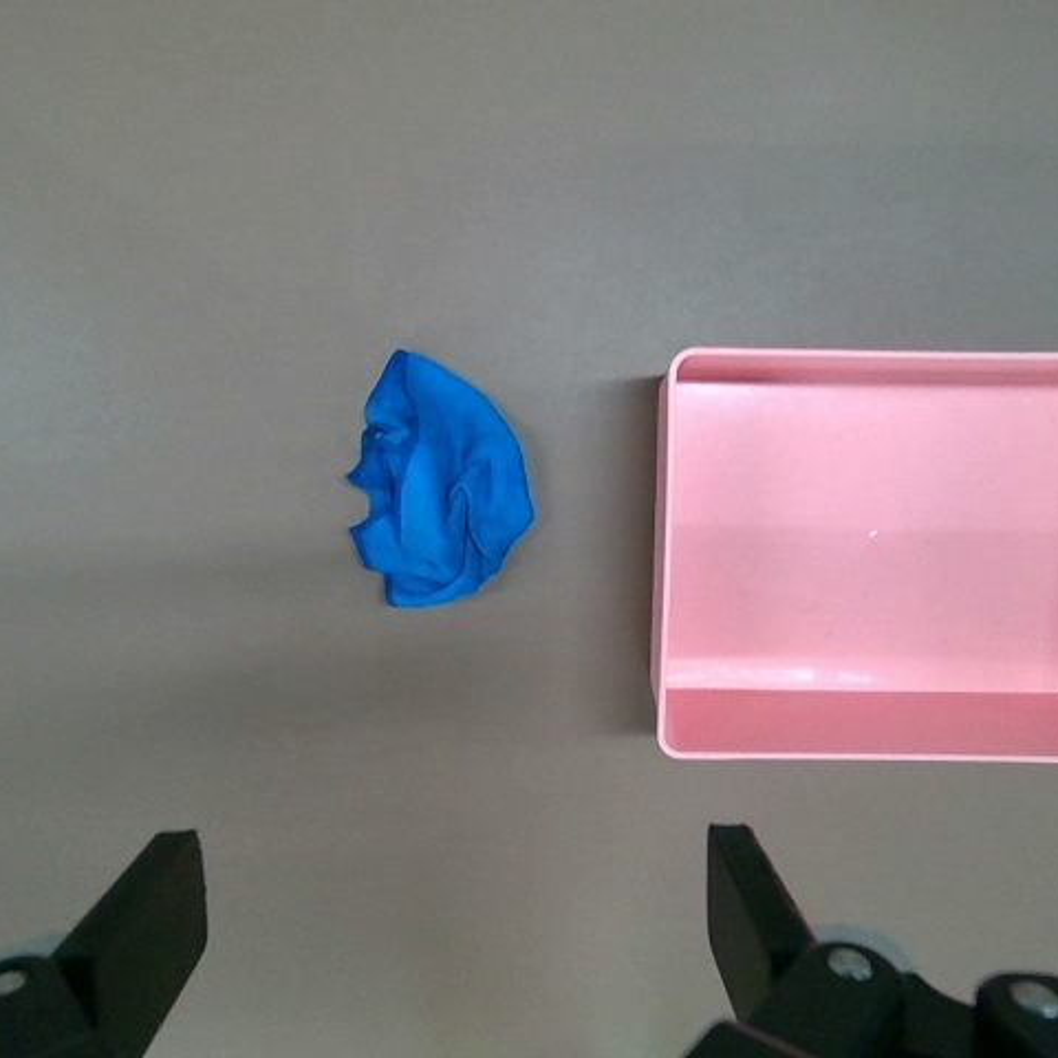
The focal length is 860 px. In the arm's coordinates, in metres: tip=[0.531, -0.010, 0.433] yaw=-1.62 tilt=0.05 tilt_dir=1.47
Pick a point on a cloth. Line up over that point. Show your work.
Cloth: at (441, 472)
Where the gripper would land: (519, 545)
Gap right in the image ≈ -0.050 m
Gap up in the image ≈ 0.054 m
Image right, in the arm's axes = (cos(yaw), sin(yaw)) = (cos(-1.62), sin(-1.62)) = (-0.049, -0.999)
Image up, in the arm's axes = (-sin(yaw), cos(yaw)) = (0.999, -0.049)
Move = gap right * image right + gap up * image up = -0.050 * (-0.049, -0.999) + 0.054 * (0.999, -0.049) = (0.056, 0.047) m
Goal = tip + move = (0.531, -0.010) + (0.056, 0.047) = (0.587, 0.037) m
Distance to move = sqrt(0.056^2 + 0.047^2) = 0.073 m
Lined up to begin with (within 0.02 m)? 0.073 >= 0.02, so no
